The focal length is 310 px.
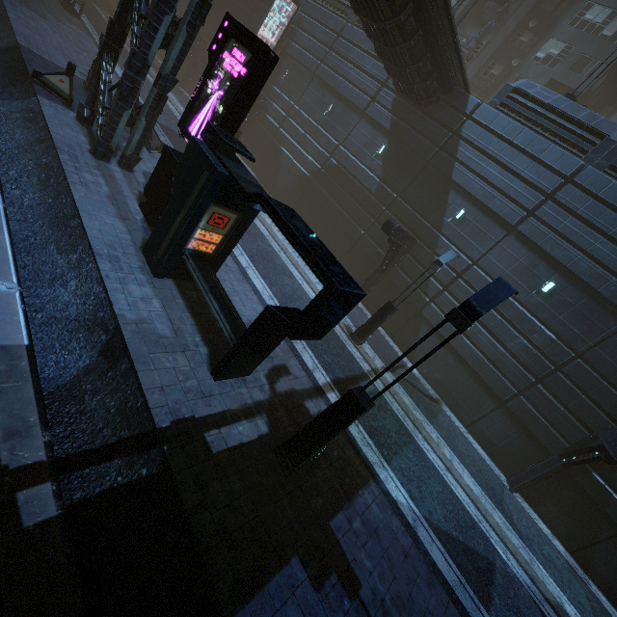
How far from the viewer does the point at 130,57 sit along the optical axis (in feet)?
30.7

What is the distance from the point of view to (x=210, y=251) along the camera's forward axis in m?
8.91

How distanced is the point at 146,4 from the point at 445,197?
15.0m

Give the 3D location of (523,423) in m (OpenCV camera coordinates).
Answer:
(9.96, 5.35, 14.33)

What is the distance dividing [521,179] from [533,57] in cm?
2175

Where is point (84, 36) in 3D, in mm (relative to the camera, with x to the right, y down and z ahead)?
(-15451, -18774, 21266)

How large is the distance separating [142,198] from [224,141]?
5.13 meters

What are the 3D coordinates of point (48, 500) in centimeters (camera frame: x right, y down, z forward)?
(-356, 264, 423)

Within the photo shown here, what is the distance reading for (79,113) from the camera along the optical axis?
11633 mm

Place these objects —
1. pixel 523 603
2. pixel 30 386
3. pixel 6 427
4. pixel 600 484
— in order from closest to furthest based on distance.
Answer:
pixel 6 427 < pixel 30 386 < pixel 523 603 < pixel 600 484

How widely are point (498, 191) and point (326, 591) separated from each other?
57.4ft

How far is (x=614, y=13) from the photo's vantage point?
2408 cm

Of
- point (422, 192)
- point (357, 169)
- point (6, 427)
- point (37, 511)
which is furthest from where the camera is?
point (357, 169)

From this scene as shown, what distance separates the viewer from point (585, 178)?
44.3ft

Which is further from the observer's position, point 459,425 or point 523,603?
point 459,425

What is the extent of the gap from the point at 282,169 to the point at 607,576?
93.1ft

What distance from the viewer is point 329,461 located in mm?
7754

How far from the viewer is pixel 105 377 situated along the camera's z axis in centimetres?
612

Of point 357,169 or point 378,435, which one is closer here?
point 378,435

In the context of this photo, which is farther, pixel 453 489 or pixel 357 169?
pixel 357 169

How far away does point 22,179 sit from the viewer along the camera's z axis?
892 cm

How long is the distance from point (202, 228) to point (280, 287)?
534cm

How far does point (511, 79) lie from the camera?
2770cm
